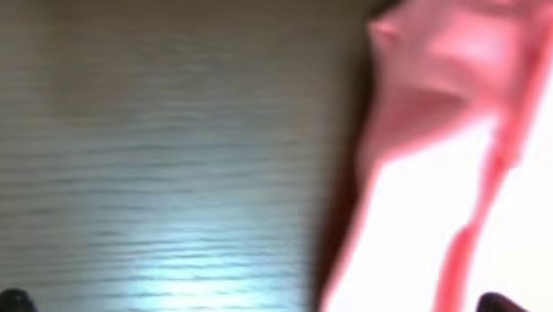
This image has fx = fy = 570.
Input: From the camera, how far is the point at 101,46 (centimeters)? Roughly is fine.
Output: 16 cm
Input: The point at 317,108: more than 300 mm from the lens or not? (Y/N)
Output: N
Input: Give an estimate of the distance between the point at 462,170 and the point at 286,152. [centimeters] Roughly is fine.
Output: 5 cm
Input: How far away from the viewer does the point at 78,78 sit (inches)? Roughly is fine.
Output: 6 in
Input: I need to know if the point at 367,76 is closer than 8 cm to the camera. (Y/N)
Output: N
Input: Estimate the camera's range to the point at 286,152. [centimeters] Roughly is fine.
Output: 18 cm
